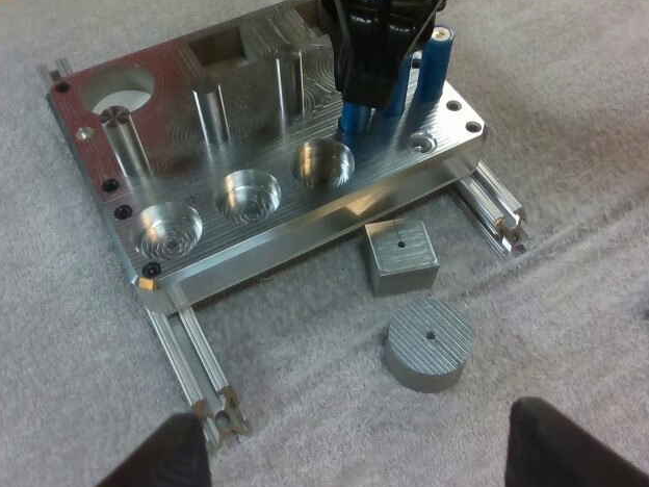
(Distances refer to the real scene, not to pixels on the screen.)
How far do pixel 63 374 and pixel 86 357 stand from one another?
0.016 metres

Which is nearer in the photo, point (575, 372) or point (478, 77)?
point (575, 372)

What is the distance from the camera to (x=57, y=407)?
1.222 ft

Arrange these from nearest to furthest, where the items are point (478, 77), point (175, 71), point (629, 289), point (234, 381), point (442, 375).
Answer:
point (442, 375) < point (234, 381) < point (629, 289) < point (175, 71) < point (478, 77)

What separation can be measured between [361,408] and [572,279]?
0.547 ft

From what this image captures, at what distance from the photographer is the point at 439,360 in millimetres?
357

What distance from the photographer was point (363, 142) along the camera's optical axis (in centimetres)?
40.8

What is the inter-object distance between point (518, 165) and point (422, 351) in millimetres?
184

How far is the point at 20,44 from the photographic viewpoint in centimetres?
54.0

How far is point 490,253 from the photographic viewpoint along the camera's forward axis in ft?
1.406

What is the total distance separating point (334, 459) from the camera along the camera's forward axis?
355mm

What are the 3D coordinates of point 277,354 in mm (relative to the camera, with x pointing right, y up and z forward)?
(-29, -68, 389)

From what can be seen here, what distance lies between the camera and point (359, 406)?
37.1 centimetres

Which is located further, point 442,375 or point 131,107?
point 131,107

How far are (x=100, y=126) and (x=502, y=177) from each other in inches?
11.04

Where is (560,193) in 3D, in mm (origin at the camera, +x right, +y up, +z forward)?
(170, 36, 457)

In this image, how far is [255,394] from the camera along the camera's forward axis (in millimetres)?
375

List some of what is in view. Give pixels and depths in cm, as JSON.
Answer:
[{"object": "cylinder", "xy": [354, 121], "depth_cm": 40.3}]
